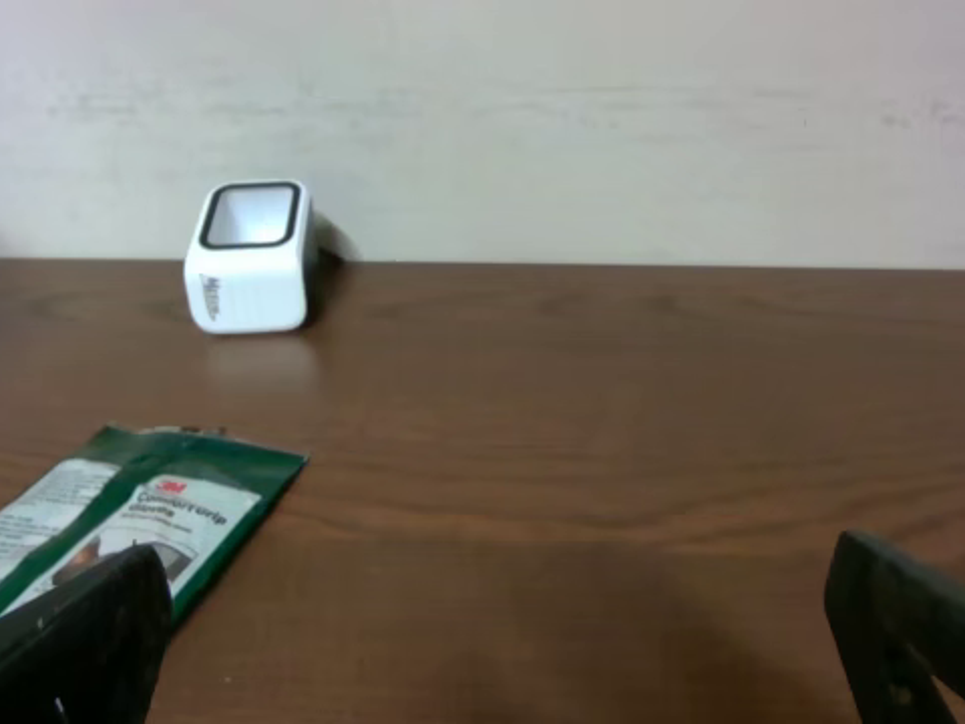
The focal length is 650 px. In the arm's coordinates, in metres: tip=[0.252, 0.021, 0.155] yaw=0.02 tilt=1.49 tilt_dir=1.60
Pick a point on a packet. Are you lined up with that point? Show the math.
Packet: pixel (177, 491)
Going straight down, the gripper lands: below the picture
Error right in the picture: about -0.164 m
Error up in the picture: about 0.187 m
Picture right, in the arm's axes = (cos(yaw), sin(yaw)) = (cos(0.02), sin(0.02)) = (1.000, 0.020)
Picture up, in the arm's axes = (-sin(yaw), cos(yaw)) = (-0.020, 1.000)
Move = error right * picture right + error up * picture up = -0.164 * (1.000, 0.020) + 0.187 * (-0.020, 1.000) = (-0.168, 0.184) m
Target = tip + move = (0.252, 0.021) + (-0.168, 0.184) = (0.084, 0.205) m
Length of the move = sqrt((-0.168)^2 + 0.184^2) = 0.249 m
Lined up (within 0.02 m)? 0.249 >= 0.02, so no
